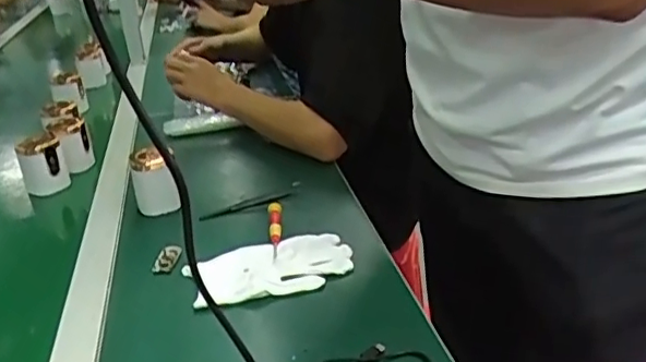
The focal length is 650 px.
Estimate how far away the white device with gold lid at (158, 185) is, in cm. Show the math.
Opposite edges: (145, 147), (162, 214)
Real size across the line of sight ≈ 8.7 cm
Apparent size = √((162 − 145)² + (214 − 147)²) = 69 px
Depth = focal length × real size ÷ apparent size = 650 × 8.7 ÷ 69 = 82.0 cm
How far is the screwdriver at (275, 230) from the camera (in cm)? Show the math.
Opposite edges: (275, 202), (274, 259)
Real size across the line of sight ≈ 6.4 cm
Apparent size = √((275 − 274)² + (259 − 202)²) = 57 px
Depth = focal length × real size ÷ apparent size = 650 × 6.4 ÷ 57 = 73.0 cm
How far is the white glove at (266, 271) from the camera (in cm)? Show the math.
Opposite edges: (203, 282), (352, 250)
Real size across the line of sight ≈ 15.9 cm
Apparent size = √((352 − 203)² + (282 − 250)²) = 152 px
Depth = focal length × real size ÷ apparent size = 650 × 15.9 ÷ 152 = 68.0 cm
